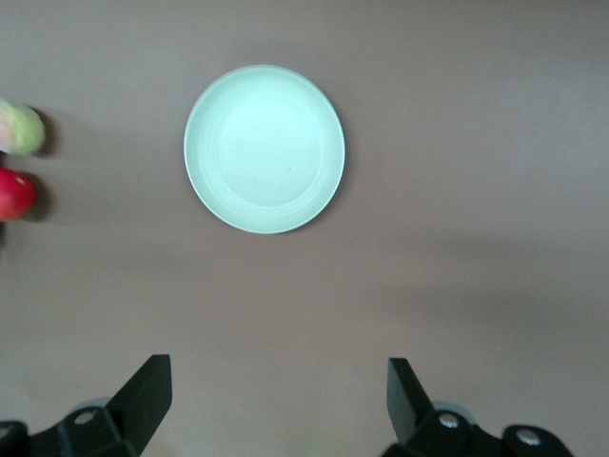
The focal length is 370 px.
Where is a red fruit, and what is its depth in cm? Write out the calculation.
Location: (17, 190)
Edge pixels: (18, 172), (18, 218)
Size in the image = 218 - 172 = 46 px
True size ~ 6.9 cm
Depth = focal length * true size / size in the image = 370 * 6.9 / 46 = 55.5 cm
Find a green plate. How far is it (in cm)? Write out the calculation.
Location: (265, 142)
Edge pixels: (265, 66), (265, 232)
Size in the image = 232 - 66 = 166 px
True size ~ 22.8 cm
Depth = focal length * true size / size in the image = 370 * 22.8 / 166 = 50.8 cm
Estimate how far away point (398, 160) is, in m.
0.513
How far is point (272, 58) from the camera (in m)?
0.503
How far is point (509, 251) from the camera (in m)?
0.521
